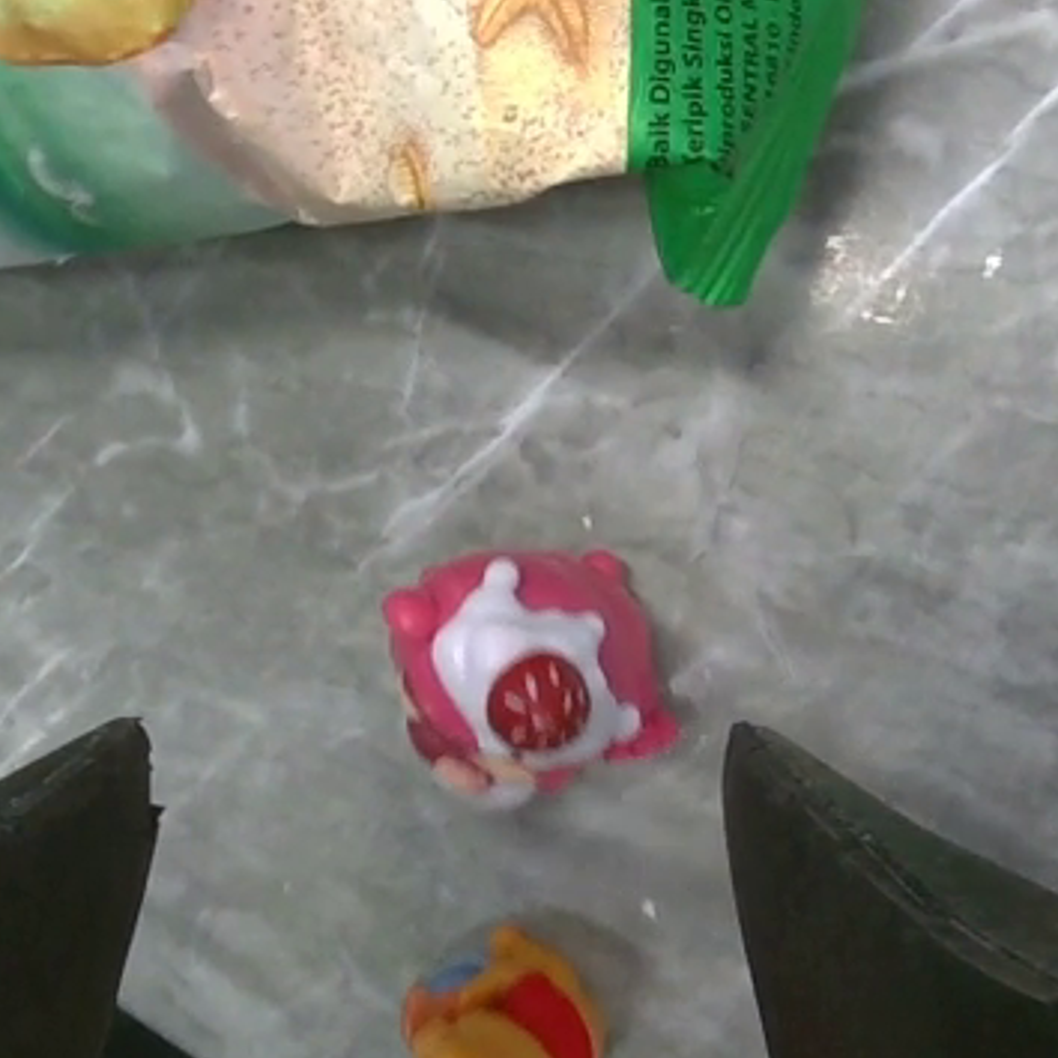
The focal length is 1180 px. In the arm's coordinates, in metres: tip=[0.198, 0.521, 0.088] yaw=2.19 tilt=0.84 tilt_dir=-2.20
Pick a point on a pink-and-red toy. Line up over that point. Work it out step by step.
Pink-and-red toy: at (524, 679)
Going straight down, the gripper lands at: (462, 742)
Offset right in the picture ≈ 0.011 m
Offset up in the picture ≈ 0.010 m
Picture right, in the arm's axes = (cos(yaw), sin(yaw)) = (cos(2.19), sin(2.19)) = (-0.580, 0.814)
Picture up, in the arm's axes = (-sin(yaw), cos(yaw)) = (-0.814, -0.580)
Move = offset right × picture right + offset up × picture up = 0.011 × (-0.580, 0.814) + 0.010 × (-0.814, -0.580) = (-0.015, 0.003) m
Goal = tip + move = (0.198, 0.521) + (-0.015, 0.003) = (0.183, 0.524) m
Distance to move = √((-0.015)² + 0.003²) = 0.015 m
Lined up before the move (within 0.02 m)? 0.015 < 0.02, so yes
